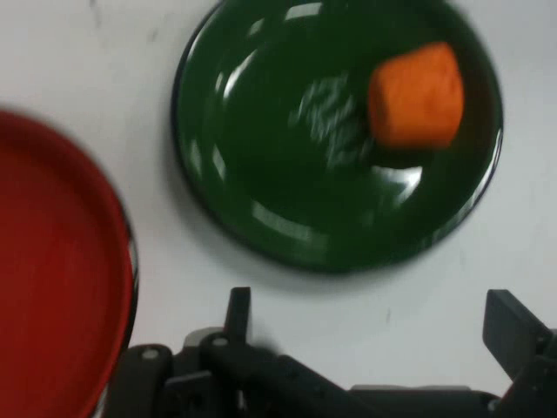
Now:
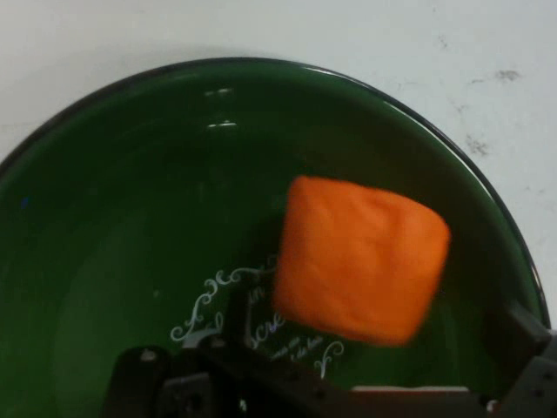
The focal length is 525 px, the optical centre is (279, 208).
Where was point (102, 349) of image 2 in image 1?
[249, 120]
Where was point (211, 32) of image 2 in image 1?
out of view
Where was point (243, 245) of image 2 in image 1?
[323, 65]
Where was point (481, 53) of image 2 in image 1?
out of view
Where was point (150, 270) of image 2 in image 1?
[273, 79]
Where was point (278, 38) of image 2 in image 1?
out of view
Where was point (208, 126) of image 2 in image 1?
out of view
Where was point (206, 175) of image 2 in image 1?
[301, 26]
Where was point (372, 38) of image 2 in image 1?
out of view
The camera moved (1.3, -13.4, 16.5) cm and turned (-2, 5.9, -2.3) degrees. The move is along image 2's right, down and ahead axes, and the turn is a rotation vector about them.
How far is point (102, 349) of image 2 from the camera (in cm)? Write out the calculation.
In image 1: (249, 120)
Lens distortion: small
Without the rotation = (249, 120) rotated by (2, -5.9, 2.3) degrees = (198, 98)
Shift in y = 98 − 349 = -251 px
Pixels from centre = 98 − 208 = -110 px
Depth = (focal length × move down − pixels from centre × move ahead) ÷ shift = (525 × (-13.4) − (-110) × 16.5) ÷ (-251) = (-7035 − (-1815)) ÷ (-251) = -5220 ÷ (-251) = 20.8 cm
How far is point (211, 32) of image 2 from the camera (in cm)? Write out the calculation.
In image 1: out of view, so can't triangulate
Depth by eye ≈ 24.4 cm
